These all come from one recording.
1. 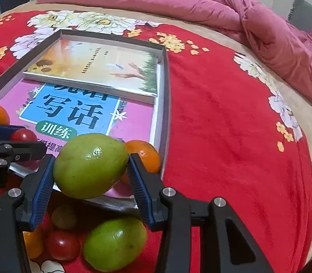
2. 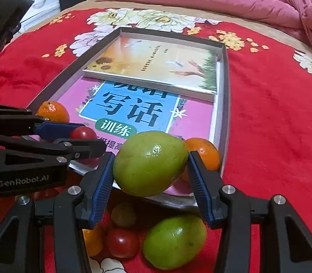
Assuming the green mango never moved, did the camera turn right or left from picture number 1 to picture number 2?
left
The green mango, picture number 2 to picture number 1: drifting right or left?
left
